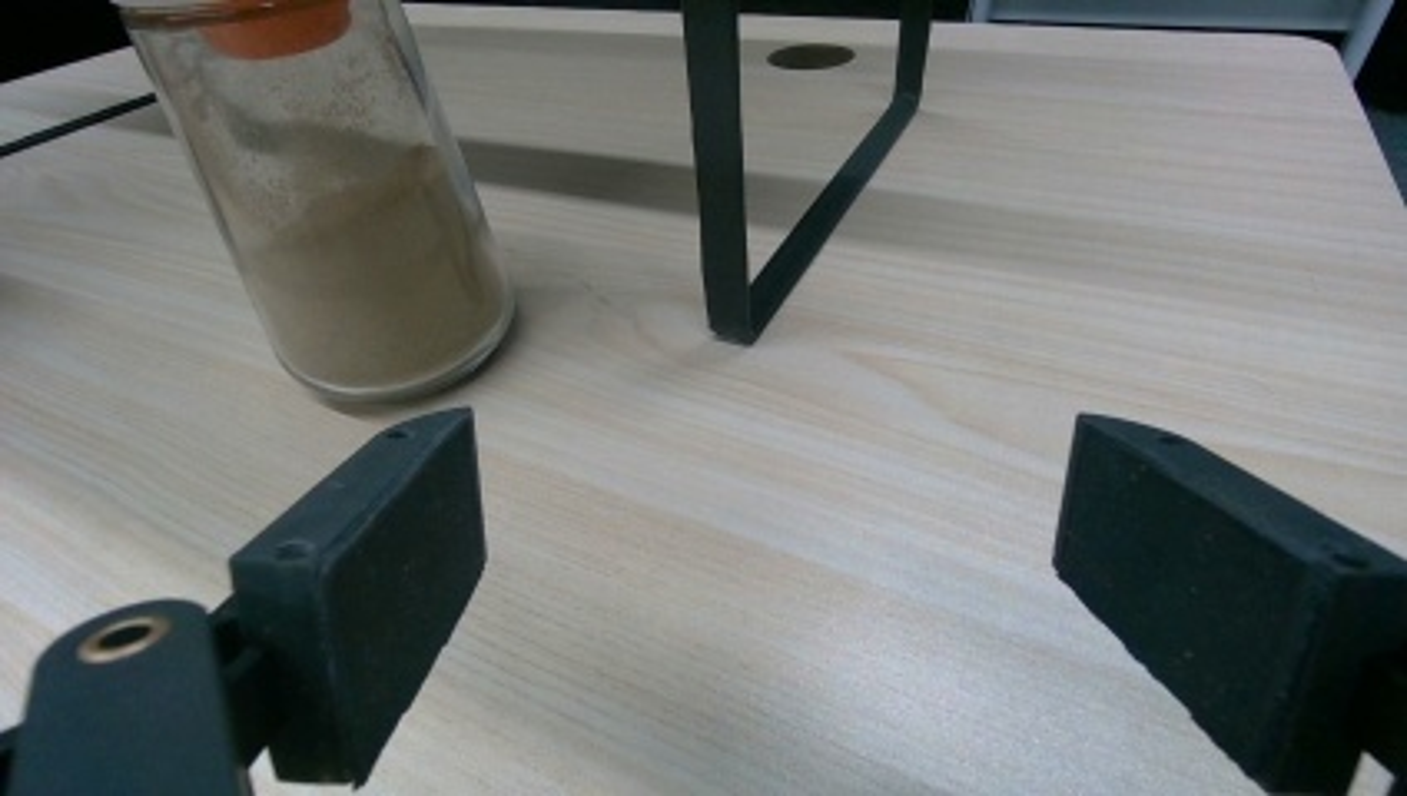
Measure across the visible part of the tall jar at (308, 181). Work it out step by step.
Physical span ≈ 4.4 cm
Edges: (221, 221), (441, 120)
Span in the image = √((441 - 221)² + (221 - 120)²) = 242 px
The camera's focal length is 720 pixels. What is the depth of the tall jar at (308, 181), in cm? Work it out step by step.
Distance from the camera = focal length · physical span / span in the image = 720 · 4.4 / 242 = 13.1 cm
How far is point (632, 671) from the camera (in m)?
0.106
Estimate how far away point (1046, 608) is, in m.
0.109
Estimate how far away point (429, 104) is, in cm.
13.9
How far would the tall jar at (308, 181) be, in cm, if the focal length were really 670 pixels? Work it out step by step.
Distance from the camera = focal length · physical span / span in the image = 670 · 4.4 / 242 = 12.2 cm
